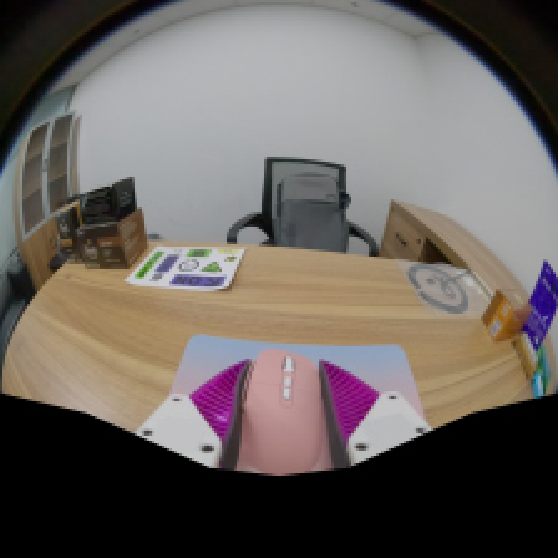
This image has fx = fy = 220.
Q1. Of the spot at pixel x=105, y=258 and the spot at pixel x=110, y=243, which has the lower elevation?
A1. The spot at pixel x=105, y=258.

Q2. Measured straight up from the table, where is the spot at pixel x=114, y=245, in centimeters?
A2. 5.3 cm.

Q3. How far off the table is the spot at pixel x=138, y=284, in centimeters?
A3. 0.0 cm.

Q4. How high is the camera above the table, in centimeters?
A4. 20.0 cm.

